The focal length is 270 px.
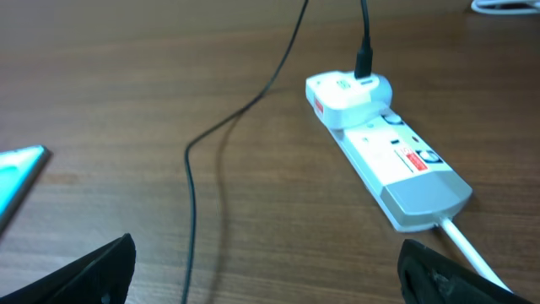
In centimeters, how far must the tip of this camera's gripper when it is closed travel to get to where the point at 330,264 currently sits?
11.9

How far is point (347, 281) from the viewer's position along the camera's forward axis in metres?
0.185

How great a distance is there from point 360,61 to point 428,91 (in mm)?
137

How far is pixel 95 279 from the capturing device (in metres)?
0.073

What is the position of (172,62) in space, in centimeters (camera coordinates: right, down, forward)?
(-16.3, -15.2, 46.9)

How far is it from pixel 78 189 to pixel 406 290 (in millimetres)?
304

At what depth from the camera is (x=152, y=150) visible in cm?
30.7

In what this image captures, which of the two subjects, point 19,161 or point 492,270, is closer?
point 492,270

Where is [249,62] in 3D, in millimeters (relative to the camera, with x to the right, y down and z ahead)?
(-29, -141, 435)

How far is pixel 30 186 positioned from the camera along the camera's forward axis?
0.289m

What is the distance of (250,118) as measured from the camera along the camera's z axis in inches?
12.97

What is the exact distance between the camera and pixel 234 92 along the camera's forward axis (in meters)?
0.377

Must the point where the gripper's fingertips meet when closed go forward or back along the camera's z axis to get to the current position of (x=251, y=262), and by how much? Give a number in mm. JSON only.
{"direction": "forward", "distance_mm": 108}

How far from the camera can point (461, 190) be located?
7.88 inches

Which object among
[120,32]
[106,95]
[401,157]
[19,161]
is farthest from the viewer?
[120,32]

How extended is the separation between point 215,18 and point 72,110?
1.001 feet

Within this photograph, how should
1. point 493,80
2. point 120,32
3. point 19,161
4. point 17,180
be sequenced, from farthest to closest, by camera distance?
point 120,32 → point 493,80 → point 19,161 → point 17,180

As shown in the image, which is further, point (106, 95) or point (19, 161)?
point (106, 95)

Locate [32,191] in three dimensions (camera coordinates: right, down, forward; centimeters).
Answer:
(-24.5, 4.2, 28.3)

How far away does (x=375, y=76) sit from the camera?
0.836 ft

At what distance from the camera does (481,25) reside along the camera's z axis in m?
0.438

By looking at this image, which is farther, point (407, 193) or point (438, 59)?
point (438, 59)

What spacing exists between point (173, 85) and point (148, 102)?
1.92 inches

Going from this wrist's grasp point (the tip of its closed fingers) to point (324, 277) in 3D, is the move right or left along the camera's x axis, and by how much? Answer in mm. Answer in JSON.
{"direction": "right", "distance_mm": 40}

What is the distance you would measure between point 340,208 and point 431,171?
76 millimetres

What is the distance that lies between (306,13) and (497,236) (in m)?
0.465

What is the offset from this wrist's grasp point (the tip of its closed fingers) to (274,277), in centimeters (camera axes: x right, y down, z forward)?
(0.5, 5.4, 9.8)
